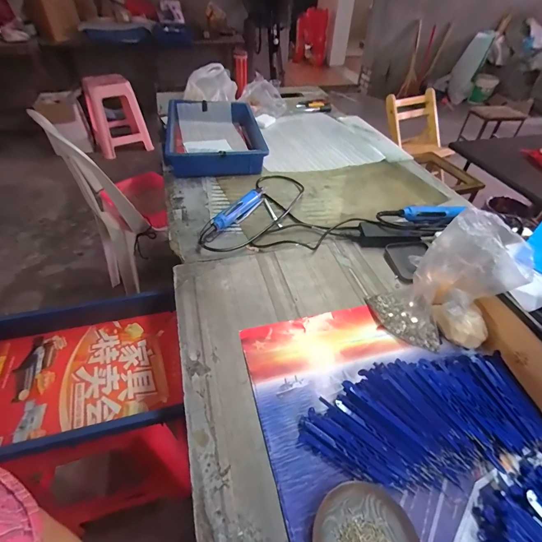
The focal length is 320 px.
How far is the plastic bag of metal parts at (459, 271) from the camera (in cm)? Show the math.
Opposite edges: (393, 336), (509, 228)
Physical size parallel to the image plane ~ 25.6 cm
Apparent size = sqrt((509 - 393)**2 + (336 - 228)**2) = 158 px
Distance from the camera = focal length * physical size / apparent size = 320 * 25.6 / 158 = 51.8 cm
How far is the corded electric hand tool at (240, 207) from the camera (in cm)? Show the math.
Opposite edges: (214, 227), (263, 193)
Physical size parallel to the image plane ~ 15.0 cm
Apparent size = sqrt((263 - 214)**2 + (227 - 193)**2) = 60 px
Distance from the camera = focal length * physical size / apparent size = 320 * 15.0 / 60 = 80.0 cm
